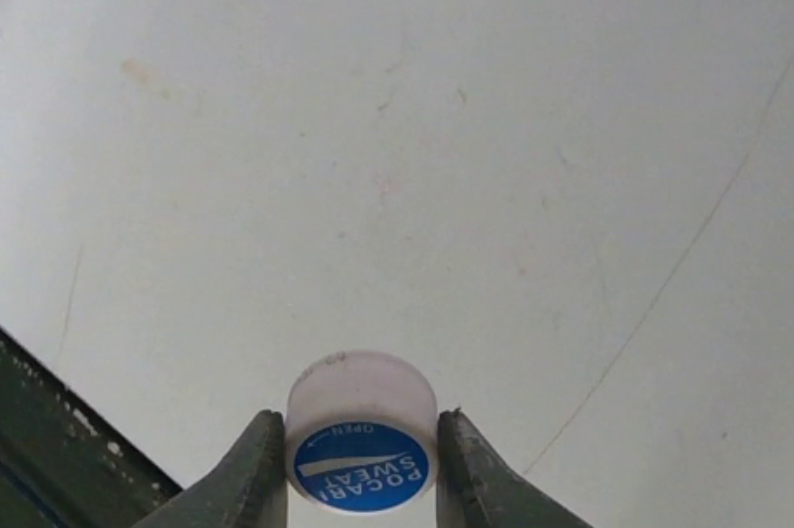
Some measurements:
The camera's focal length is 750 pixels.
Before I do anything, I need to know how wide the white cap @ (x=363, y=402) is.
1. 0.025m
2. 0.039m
1
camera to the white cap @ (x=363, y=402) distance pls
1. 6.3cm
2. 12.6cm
2
